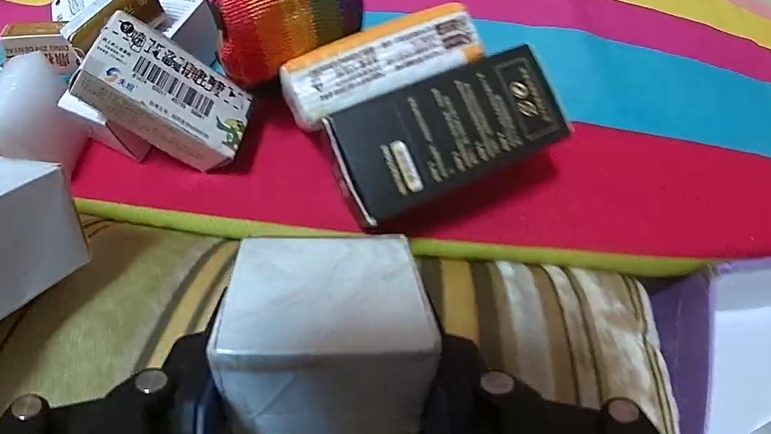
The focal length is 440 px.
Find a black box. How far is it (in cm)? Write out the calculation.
Pixel: (420, 141)
Edges: (420, 82), (467, 183)
Apparent span = sqrt((467 - 420)^2 + (183 - 82)^2) = 111 px
Real span: about 3.6 cm
Distance from the camera = focal length * real span / apparent span = 440 * 3.6 / 111 = 14.3 cm
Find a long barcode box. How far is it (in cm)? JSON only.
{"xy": [148, 87], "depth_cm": 15.3}
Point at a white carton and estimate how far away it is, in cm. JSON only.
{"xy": [326, 343], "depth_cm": 7.8}
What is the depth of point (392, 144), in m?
0.137
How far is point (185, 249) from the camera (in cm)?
15.9
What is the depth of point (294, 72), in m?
0.147
